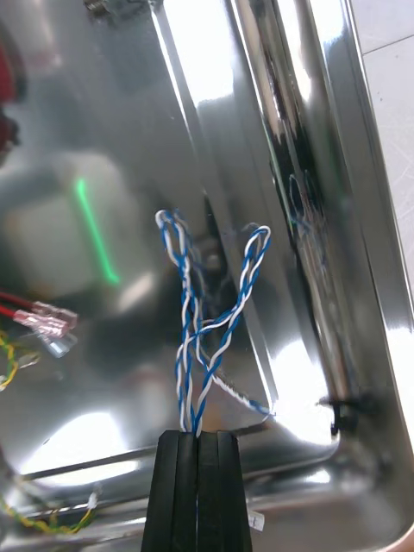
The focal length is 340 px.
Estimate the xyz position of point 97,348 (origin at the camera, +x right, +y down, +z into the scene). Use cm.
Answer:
(-4.8, 3.5, 16.2)

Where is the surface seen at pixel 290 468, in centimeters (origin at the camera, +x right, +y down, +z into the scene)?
(4.5, 9.5, 16.7)

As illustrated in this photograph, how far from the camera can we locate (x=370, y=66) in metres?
0.128

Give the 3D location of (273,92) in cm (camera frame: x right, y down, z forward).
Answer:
(2.9, -7.1, 13.0)

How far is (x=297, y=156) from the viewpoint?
13.4 centimetres

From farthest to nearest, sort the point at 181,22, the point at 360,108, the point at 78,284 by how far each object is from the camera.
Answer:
the point at 78,284, the point at 181,22, the point at 360,108

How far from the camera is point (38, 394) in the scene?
17.0 cm

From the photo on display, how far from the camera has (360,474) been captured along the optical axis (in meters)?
0.156

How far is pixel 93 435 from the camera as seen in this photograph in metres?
0.172

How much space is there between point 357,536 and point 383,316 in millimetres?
99

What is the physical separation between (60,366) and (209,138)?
0.126 m

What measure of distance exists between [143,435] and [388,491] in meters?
0.112

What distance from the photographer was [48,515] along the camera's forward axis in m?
0.184

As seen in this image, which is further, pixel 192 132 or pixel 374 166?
pixel 192 132

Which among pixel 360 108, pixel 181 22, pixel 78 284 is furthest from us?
pixel 78 284

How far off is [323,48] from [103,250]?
0.111 metres

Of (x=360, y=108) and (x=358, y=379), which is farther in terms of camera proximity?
(x=358, y=379)

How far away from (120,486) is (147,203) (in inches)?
5.78

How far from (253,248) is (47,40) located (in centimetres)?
11.9

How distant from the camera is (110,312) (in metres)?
0.157

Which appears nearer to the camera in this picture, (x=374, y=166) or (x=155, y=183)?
(x=374, y=166)

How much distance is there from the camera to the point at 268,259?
14.6 centimetres

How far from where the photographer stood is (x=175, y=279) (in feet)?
0.497
